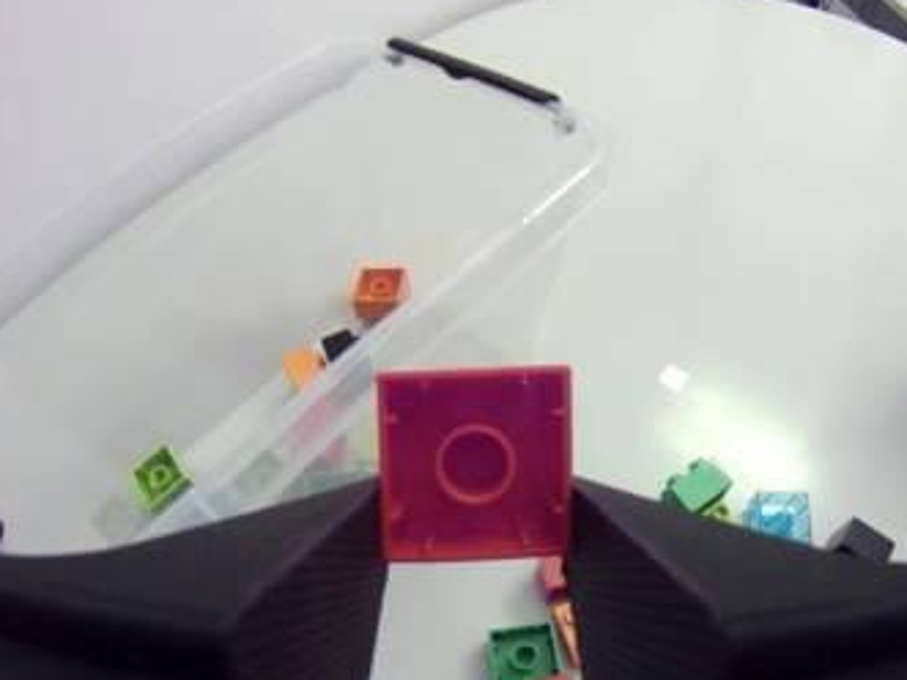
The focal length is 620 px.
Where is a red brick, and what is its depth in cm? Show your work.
Location: (478, 462)
Endpoints: (473, 369), (477, 561)
Apparent span = sqrt((477 - 473)^2 + (561 - 369)^2) = 192 px
Physical span ≈ 3.2 cm
Distance from the camera = focal length * physical span / apparent span = 620 * 3.2 / 192 = 10.3 cm
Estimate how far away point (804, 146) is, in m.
0.525
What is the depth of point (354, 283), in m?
0.416
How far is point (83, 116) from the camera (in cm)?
43.6
